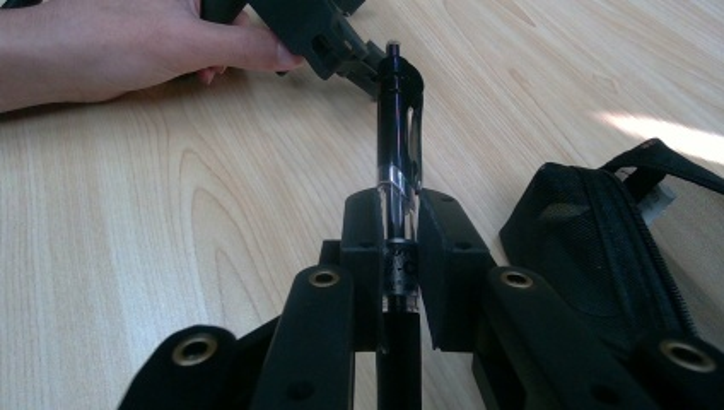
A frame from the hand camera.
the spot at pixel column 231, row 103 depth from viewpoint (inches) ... 9.1
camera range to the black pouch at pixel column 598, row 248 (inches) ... 4.7
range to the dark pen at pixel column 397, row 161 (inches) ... 4.5
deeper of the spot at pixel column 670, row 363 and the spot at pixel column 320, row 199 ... spot at pixel column 320, row 199
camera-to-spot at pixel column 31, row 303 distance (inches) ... 6.4
